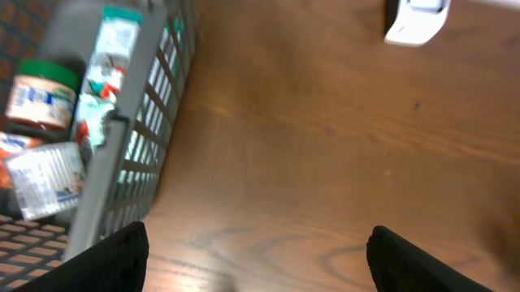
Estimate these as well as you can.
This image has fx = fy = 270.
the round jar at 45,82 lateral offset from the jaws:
290 millimetres left
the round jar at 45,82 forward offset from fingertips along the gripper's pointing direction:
280 millimetres
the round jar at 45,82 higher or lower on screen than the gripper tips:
higher
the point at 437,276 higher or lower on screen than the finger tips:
lower
